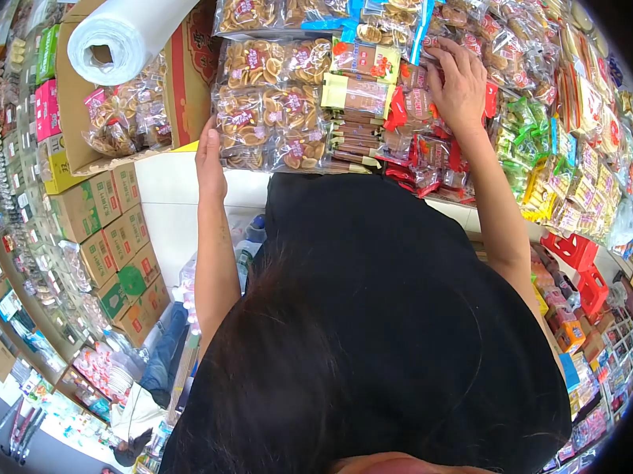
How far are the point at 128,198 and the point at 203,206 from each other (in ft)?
4.775

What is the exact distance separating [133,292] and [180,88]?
1.749 meters

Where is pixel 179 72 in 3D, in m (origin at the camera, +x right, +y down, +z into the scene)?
(-0.209, -0.267, 0.275)

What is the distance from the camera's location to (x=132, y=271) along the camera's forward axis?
1.424 m

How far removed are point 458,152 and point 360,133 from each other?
0.174 metres

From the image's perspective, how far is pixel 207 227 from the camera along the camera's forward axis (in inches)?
14.22

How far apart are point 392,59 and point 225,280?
426 mm

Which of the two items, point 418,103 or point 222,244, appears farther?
point 222,244

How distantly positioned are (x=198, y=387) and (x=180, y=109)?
0.410 meters

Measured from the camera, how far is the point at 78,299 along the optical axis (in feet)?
3.535

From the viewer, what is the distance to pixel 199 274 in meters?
0.351

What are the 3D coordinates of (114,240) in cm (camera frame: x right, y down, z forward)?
(-131.0, 1.5, 118.2)

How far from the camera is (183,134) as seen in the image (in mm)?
324

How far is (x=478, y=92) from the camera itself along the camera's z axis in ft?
0.782

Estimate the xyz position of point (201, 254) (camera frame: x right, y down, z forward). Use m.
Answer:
(-0.185, 0.027, 0.359)

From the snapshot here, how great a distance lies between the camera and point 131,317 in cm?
138.4

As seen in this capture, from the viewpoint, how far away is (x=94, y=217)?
3.379 feet

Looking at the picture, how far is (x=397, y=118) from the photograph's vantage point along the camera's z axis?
330 mm

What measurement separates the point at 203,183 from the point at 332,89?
10.03 inches
